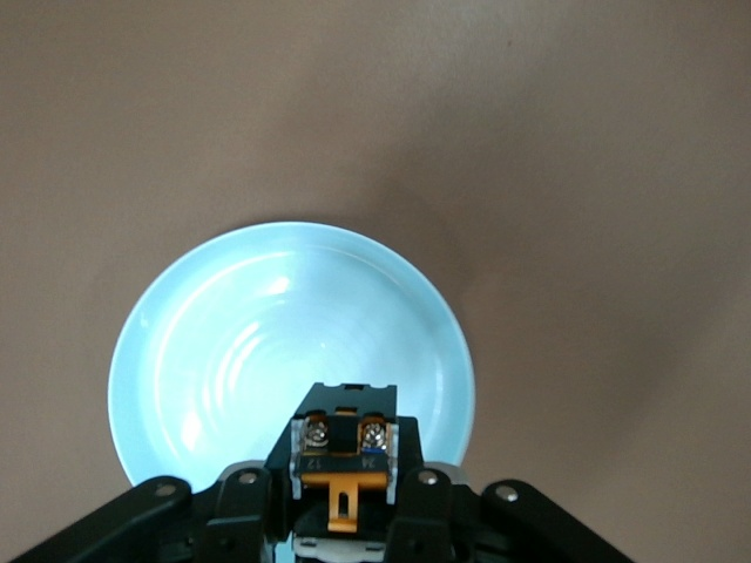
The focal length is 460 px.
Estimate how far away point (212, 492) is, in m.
0.119
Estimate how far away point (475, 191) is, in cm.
24.7
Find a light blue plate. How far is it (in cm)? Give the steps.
Location: (272, 310)
Endpoints: (110, 370), (461, 333)
Apparent span = √((461 - 110)² + (370 - 333)²) = 353 px
Actual span ≈ 17.8 cm
Depth = focal length · actual span / apparent span = 460 · 17.8 / 353 = 23.2 cm
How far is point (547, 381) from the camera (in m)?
0.263
